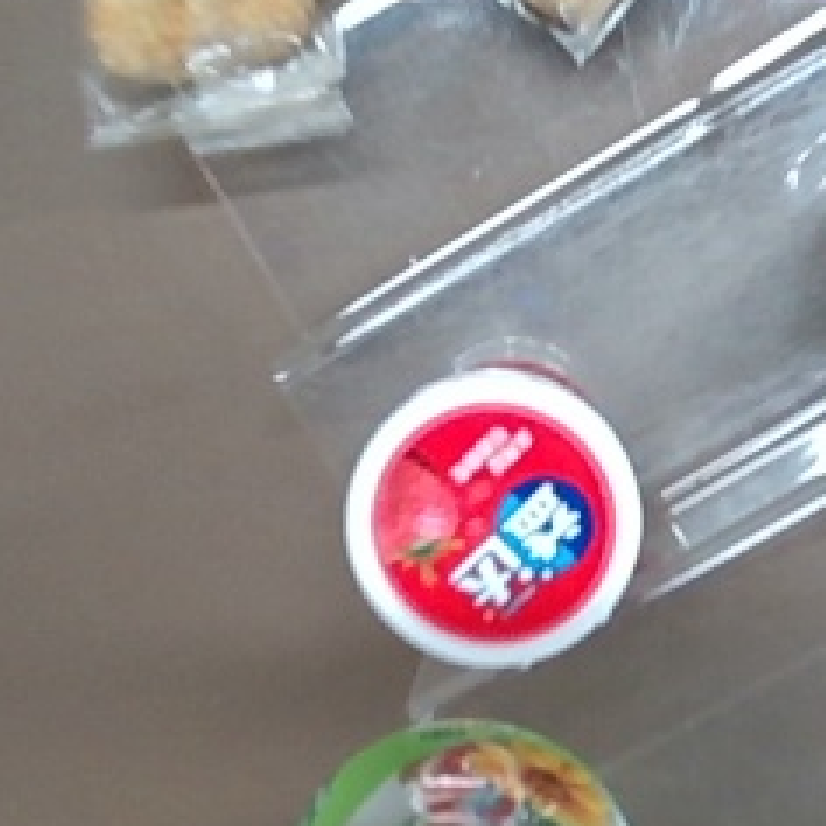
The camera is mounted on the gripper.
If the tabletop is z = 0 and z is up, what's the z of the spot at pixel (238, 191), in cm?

0.0 cm

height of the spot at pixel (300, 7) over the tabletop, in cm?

4.5 cm

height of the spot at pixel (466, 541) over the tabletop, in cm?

16.9 cm

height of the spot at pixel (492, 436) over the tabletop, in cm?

16.7 cm

